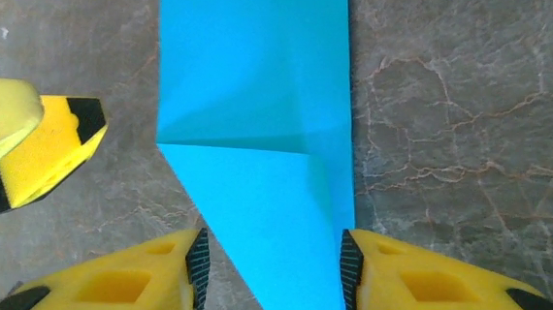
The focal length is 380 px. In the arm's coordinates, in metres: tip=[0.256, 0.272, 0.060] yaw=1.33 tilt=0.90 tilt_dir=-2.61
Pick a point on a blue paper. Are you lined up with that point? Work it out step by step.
Blue paper: at (254, 124)
Spot straight below the gripper: (362, 226)
Offset right in the image: about -0.042 m
Offset up in the image: about 0.036 m
Image right, in the arm's axes = (cos(yaw), sin(yaw)) = (cos(1.33), sin(1.33)) = (0.238, 0.971)
Image up, in the arm's axes = (-sin(yaw), cos(yaw)) = (-0.971, 0.238)
Move = offset right * image right + offset up * image up = -0.042 * (0.238, 0.971) + 0.036 * (-0.971, 0.238) = (-0.045, -0.032) m
Goal = tip + move = (0.256, 0.272) + (-0.045, -0.032) = (0.211, 0.240) m
Length of the move = sqrt((-0.045)^2 + (-0.032)^2) = 0.055 m
Lined up (within 0.02 m)? 0.055 >= 0.02, so no
